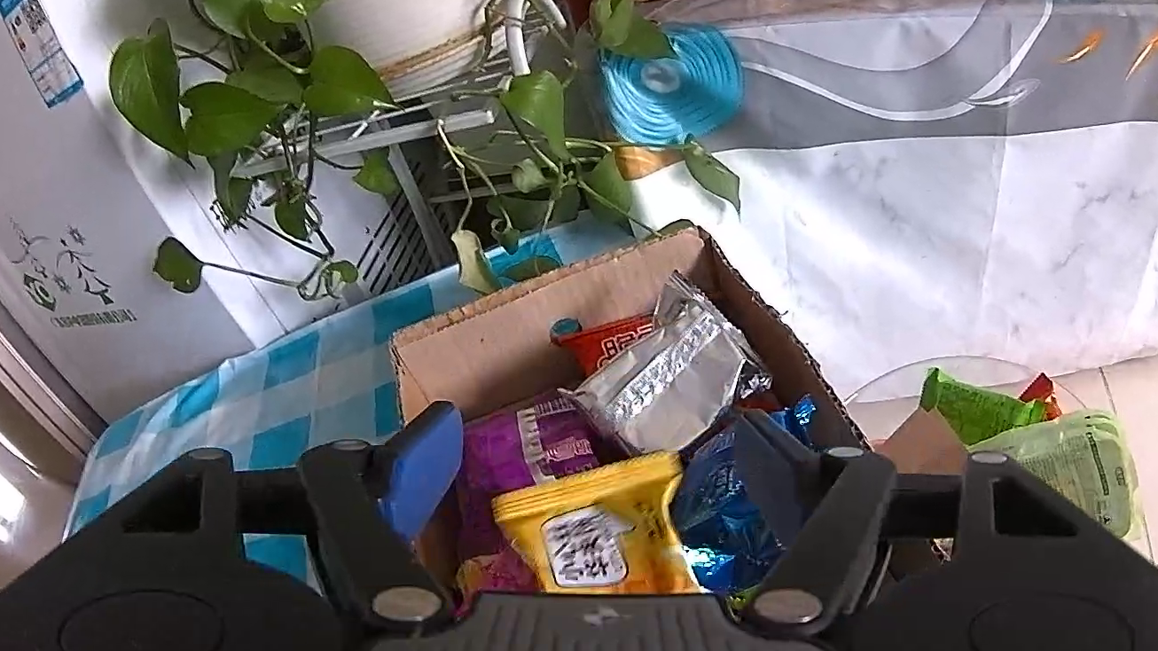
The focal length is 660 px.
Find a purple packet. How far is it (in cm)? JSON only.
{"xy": [542, 443], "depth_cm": 31.4}
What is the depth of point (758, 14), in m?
0.446
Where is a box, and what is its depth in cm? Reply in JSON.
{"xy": [488, 355], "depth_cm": 37.3}
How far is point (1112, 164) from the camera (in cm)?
42.2
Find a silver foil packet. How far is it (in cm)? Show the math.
Position in the image: (661, 395)
Opposite edges: (612, 439), (729, 323)
Apparent size = √((729 - 612)² + (439 - 323)²) = 165 px
True size ≈ 7.9 cm
Depth = focal length · true size / apparent size = 660 · 7.9 / 165 = 31.6 cm
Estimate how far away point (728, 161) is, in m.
0.497
